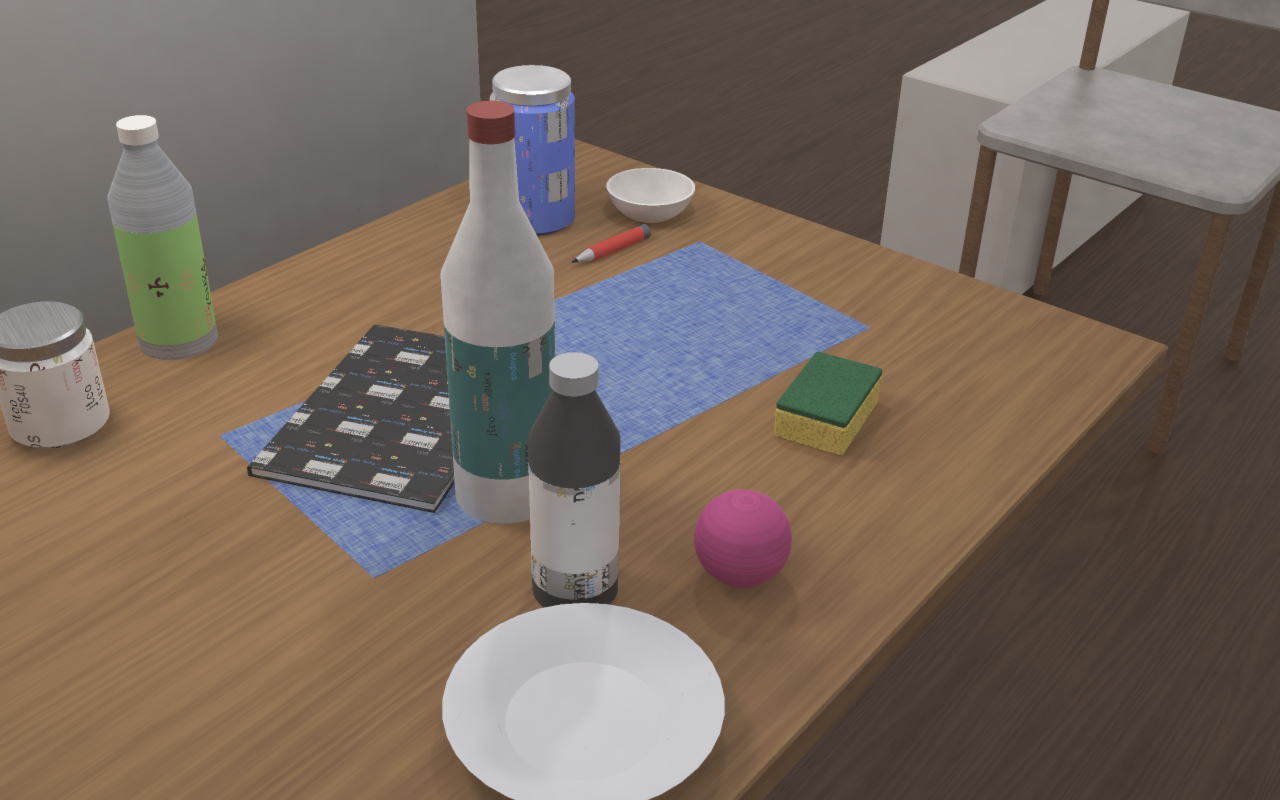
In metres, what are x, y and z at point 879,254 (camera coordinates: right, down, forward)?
(0.239, -0.145, 1.348)

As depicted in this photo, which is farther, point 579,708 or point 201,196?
point 201,196

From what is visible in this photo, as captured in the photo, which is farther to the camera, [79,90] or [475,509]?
[79,90]

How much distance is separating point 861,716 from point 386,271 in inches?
34.01

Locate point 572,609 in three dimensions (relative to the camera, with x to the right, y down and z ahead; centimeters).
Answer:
(-4.4, 13.6, 87.7)

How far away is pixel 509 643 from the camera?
2.807 feet

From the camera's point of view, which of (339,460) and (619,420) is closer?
(339,460)

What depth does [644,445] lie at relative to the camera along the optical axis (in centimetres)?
106.6

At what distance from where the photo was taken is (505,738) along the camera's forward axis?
804mm

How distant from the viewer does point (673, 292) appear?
4.177 feet

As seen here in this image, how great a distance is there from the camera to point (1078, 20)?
9.114 feet

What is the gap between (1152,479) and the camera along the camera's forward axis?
85.41 inches

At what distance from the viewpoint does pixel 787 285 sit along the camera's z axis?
129.0 cm

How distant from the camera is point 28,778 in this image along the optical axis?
77.8cm

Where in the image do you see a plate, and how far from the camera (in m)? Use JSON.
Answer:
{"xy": [583, 705], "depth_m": 0.829}

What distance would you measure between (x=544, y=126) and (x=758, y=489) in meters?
0.467

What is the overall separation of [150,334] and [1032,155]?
147.1cm

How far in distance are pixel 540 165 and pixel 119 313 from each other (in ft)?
1.497
